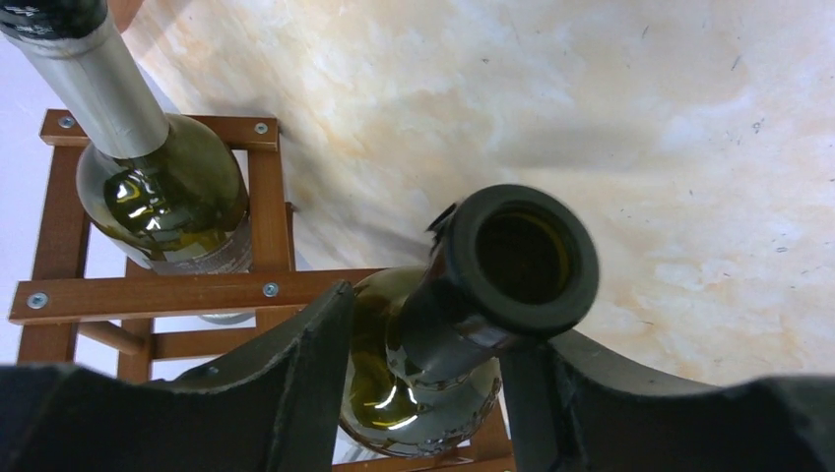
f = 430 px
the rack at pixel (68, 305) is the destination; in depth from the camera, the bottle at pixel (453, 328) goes farther
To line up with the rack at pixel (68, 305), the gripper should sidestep left.
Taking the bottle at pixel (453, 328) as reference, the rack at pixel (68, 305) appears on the left side in the photo.
